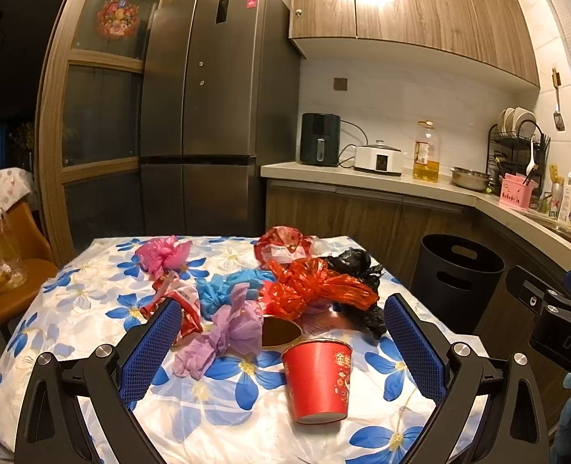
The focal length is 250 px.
the dark fridge @ (205, 114) distance from viewpoint: 97.5 cm
the red paper cup @ (319, 378) distance from viewpoint: 21.3 cm
the flowered tablecloth @ (221, 431) distance from viewpoint: 17.6 cm
the pink bag @ (162, 254) distance from viewpoint: 41.2 cm
the purple bag @ (229, 333) distance from viewpoint: 26.9 cm
the red plastic bag @ (319, 287) distance from viewpoint: 30.8 cm
camera-to-point (488, 306) distance: 62.5 cm
